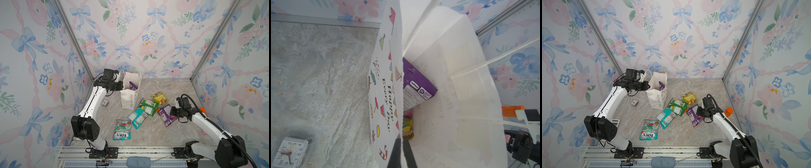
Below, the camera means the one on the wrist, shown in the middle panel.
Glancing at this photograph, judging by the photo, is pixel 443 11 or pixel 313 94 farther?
pixel 313 94

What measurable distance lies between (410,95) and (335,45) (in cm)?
28.9

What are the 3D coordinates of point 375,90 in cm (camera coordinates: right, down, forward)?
(-5.8, 1.2, 18.8)

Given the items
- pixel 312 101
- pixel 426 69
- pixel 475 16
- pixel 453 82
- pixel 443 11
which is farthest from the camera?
pixel 475 16

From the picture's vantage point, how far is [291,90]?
25.2cm

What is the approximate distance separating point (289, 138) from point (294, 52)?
0.708ft

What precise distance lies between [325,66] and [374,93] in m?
0.214

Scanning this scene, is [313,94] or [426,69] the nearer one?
[426,69]

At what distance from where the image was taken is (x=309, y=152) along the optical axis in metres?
0.235

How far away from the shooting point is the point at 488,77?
0.139 m

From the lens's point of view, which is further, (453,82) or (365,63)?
(365,63)

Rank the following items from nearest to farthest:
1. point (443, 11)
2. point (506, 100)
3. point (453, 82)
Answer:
point (443, 11), point (453, 82), point (506, 100)

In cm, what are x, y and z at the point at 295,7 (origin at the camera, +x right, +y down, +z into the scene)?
(-32.7, -21.3, 28.9)

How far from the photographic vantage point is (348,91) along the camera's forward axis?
30.3 centimetres

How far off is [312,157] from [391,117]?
0.950ft

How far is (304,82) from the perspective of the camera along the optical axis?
265 millimetres

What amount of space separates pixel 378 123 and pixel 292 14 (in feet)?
1.390

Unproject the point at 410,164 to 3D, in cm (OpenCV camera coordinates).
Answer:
(0.3, 4.9, 6.3)

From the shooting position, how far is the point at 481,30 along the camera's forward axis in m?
0.698

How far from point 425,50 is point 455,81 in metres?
0.085

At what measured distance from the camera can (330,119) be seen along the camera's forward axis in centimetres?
26.9

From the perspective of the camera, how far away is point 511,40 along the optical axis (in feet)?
1.924

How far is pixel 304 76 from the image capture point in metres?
0.269
